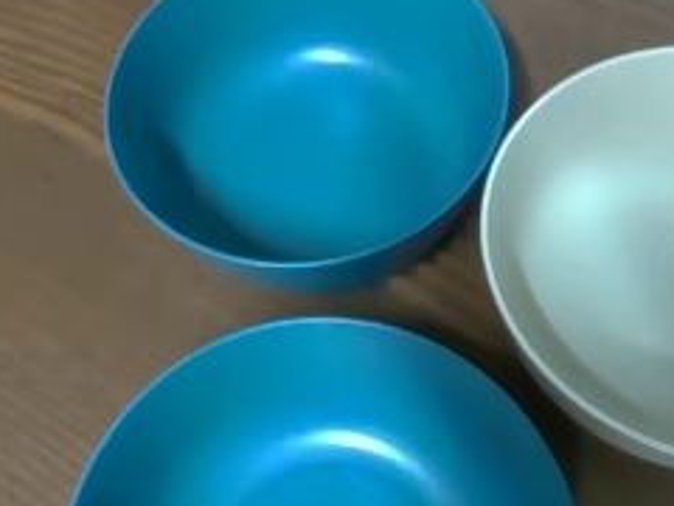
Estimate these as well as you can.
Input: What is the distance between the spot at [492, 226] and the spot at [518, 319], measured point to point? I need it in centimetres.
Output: Just about 3.7 cm.
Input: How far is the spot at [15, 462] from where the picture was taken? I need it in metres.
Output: The spot at [15, 462] sits about 0.379 m away.
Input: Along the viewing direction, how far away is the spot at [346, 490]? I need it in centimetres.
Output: Looks like 35.9 cm.
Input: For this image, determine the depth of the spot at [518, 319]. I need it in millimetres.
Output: Around 330 mm.
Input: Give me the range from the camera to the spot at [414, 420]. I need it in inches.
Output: Somewhere near 13.6 in.
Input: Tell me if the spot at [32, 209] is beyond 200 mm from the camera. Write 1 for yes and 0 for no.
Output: 1
